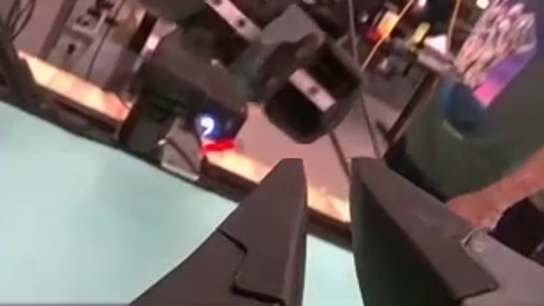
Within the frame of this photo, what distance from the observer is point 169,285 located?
0.210 feet

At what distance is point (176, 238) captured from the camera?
1.975 ft

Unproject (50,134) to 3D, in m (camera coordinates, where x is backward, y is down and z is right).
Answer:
(-0.640, -0.022, -0.245)

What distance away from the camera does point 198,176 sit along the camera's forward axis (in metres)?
0.733

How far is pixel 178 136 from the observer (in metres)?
0.722

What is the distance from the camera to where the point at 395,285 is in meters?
0.079

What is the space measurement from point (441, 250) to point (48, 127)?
643 millimetres

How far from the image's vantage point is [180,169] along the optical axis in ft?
2.357

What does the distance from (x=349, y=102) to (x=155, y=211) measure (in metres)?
0.348

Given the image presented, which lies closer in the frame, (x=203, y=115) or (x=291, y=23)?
(x=291, y=23)

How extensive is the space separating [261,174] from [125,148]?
7.91 inches

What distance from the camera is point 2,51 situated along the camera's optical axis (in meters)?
0.647

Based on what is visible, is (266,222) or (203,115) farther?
(203,115)

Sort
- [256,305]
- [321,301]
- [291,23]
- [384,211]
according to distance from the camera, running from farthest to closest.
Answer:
[321,301], [291,23], [384,211], [256,305]

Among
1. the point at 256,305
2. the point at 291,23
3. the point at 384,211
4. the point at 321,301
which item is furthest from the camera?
the point at 321,301

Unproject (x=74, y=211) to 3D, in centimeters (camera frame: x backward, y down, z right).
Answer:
(-55.3, 5.4, -18.6)

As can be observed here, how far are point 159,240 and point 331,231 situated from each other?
339 millimetres

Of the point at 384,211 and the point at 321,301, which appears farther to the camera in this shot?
the point at 321,301

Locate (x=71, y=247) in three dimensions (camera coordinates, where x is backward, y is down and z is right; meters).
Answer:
(-0.510, 0.080, -0.173)

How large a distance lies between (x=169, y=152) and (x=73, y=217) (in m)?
0.193

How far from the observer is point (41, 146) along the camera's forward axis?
611 millimetres

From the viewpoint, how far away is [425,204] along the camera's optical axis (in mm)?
83

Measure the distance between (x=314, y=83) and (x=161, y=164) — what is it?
42.1 centimetres
